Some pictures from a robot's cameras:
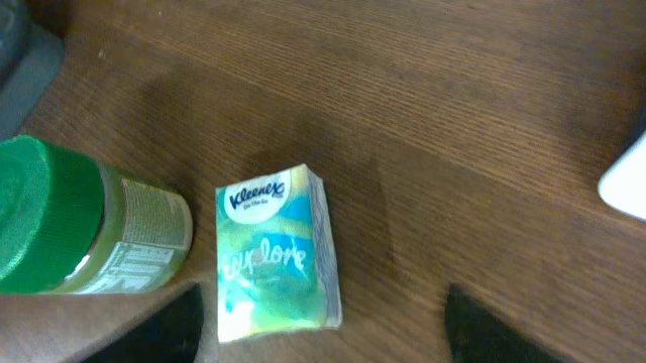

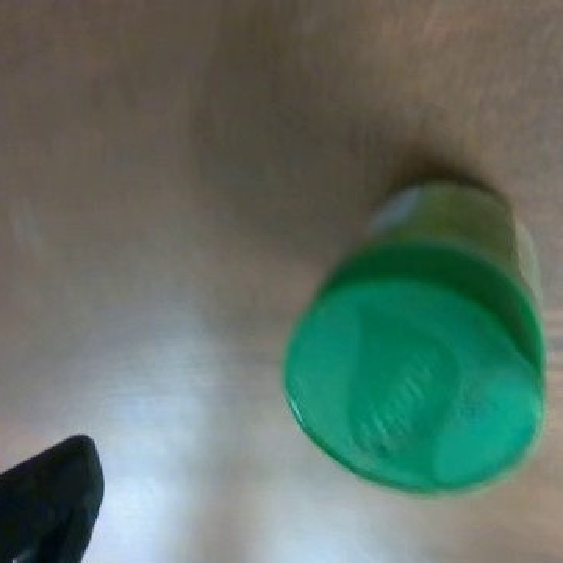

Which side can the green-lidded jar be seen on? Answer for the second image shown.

Right

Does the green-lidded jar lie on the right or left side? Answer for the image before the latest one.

Left

